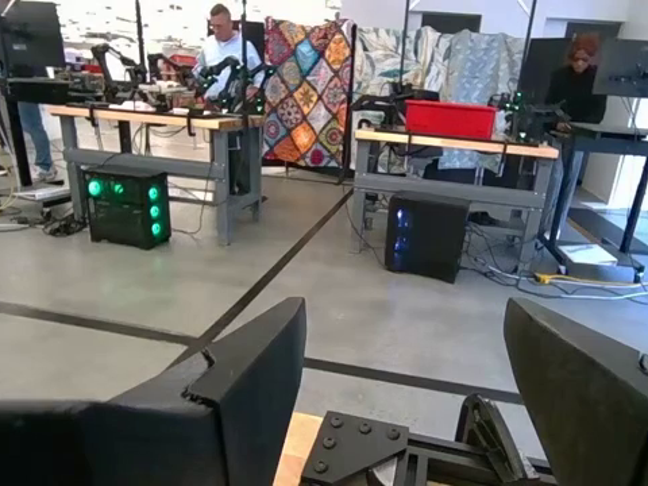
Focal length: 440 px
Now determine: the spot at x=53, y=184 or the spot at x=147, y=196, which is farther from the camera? the spot at x=53, y=184
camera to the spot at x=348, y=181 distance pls 5.15 m
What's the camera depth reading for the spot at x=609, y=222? 4.09 m
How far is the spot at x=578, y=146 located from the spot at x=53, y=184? 3.87 m
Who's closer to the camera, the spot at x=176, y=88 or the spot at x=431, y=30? the spot at x=176, y=88
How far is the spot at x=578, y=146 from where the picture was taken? 2.68 m
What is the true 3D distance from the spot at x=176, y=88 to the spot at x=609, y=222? 4.05 m
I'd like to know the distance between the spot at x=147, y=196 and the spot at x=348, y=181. 2.73 m
